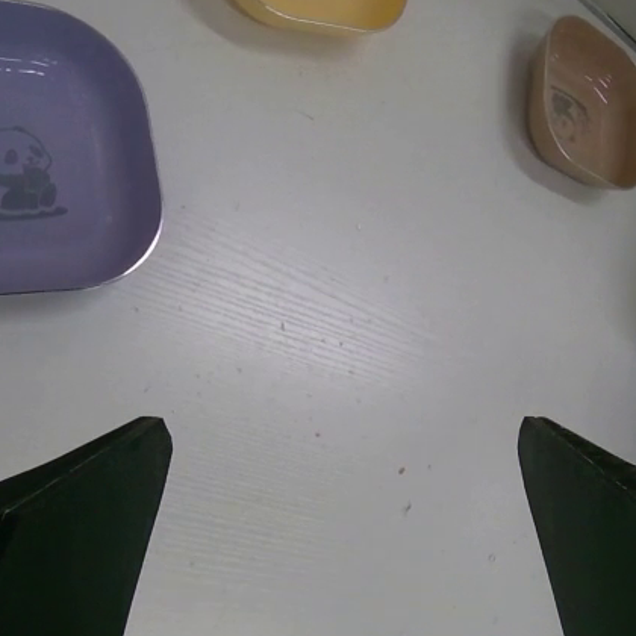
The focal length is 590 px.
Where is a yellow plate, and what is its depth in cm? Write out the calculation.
Pixel: (335, 14)
Endpoints: (249, 13), (400, 13)
Span in pixels = 400 − 249 = 151 px
Real span ≈ 10.3 cm
Distance = focal length × real span / span in pixels = 590 × 10.3 / 151 = 40.2 cm
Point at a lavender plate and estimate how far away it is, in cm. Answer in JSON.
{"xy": [18, 173], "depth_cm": 30.1}
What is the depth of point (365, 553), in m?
0.386
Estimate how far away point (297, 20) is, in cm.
37.2
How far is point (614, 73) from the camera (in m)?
0.556
